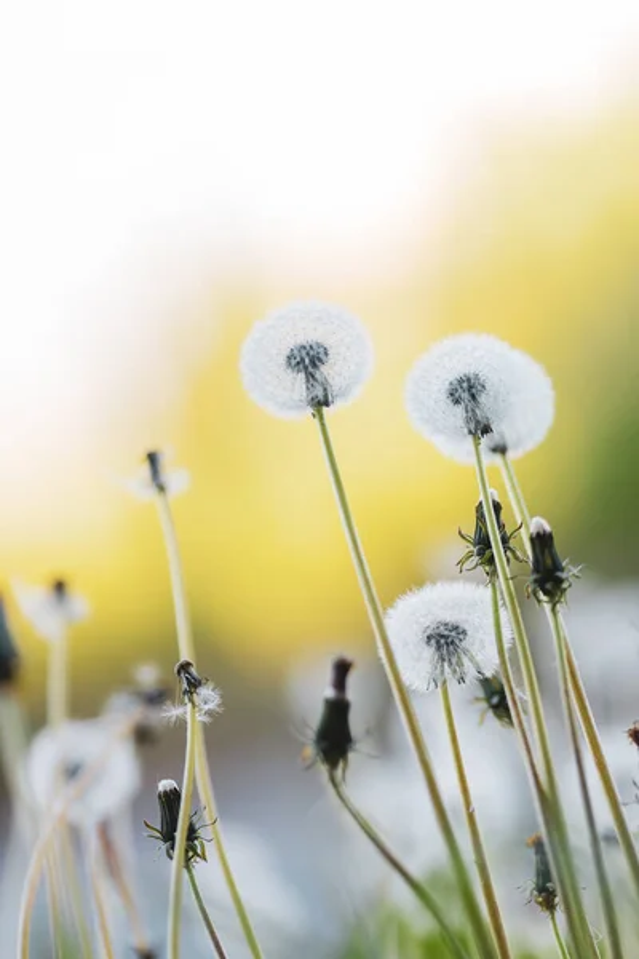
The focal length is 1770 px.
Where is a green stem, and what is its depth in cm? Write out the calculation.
Pixel: (404, 696)
Opposite edges: (313, 413), (486, 955)
Apparent span = √((486 - 313)² + (955 - 413)²) = 569 px
Actual span ≈ 17.9 cm
Distance = focal length · actual span / apparent span = 1770 · 17.9 / 569 = 55.7 cm
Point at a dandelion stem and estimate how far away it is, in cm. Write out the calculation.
Pixel: (200, 736)
Opposite edges: (158, 493), (254, 956)
Apparent span = √((254 - 158)² + (956 - 493)²) = 473 px
Actual span ≈ 17.0 cm
Distance = focal length · actual span / apparent span = 1770 · 17.0 / 473 = 63.6 cm
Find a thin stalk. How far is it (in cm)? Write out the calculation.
Pixel: (123, 889)
Opposite edges: (101, 823), (146, 951)
Apparent span = √((146 - 101)² + (951 - 823)²) = 136 px
Actual span ≈ 6.2 cm
Distance = focal length · actual span / apparent span = 1770 · 6.2 / 136 = 80.7 cm
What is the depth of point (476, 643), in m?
0.646
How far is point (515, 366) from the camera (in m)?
0.639
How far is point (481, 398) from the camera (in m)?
0.626
